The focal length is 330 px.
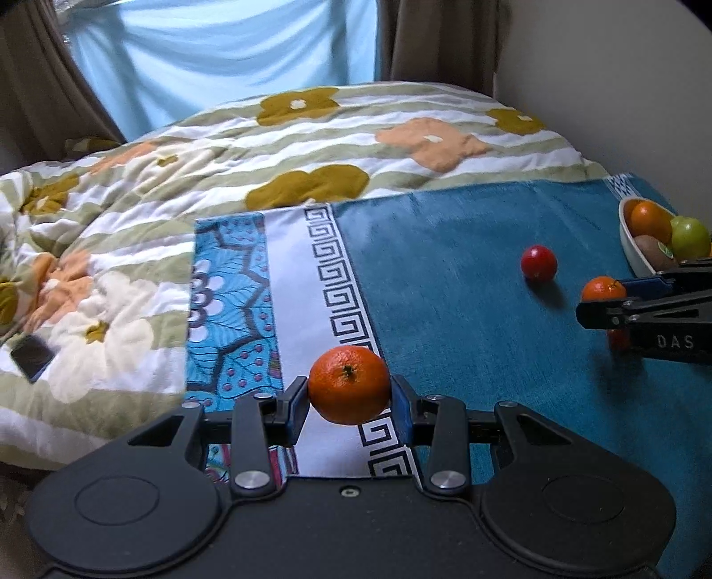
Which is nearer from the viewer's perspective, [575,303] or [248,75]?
[575,303]

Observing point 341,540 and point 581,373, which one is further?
point 581,373

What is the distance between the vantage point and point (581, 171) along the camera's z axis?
67.1 centimetres

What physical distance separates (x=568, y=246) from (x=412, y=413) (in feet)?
0.88

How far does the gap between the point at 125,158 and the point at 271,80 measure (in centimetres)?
76.0

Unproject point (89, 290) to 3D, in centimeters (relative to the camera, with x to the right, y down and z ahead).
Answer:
(-53.1, -3.7, 52.4)

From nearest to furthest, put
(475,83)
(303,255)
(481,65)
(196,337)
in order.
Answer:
(196,337), (303,255), (481,65), (475,83)

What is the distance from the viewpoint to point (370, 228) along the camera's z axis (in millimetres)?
282

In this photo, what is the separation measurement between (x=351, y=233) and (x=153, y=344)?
35.2 cm

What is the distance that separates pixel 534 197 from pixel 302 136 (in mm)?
669

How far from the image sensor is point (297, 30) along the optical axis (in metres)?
1.02

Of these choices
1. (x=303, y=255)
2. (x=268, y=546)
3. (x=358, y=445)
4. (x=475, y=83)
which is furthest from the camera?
(x=475, y=83)

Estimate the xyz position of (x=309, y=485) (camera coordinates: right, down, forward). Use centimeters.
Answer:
(-0.9, 3.7, 6.3)

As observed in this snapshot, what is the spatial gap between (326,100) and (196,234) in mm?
884

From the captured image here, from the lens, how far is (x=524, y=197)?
0.31m

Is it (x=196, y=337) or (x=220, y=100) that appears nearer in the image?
(x=196, y=337)

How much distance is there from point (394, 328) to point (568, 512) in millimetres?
182

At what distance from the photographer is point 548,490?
51 mm

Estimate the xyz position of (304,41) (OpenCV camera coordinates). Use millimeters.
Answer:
(-194, -1140, 1070)

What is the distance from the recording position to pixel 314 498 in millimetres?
58

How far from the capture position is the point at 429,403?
0.356 feet

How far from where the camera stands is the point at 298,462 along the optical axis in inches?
6.68

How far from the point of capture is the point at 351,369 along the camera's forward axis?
0.14m
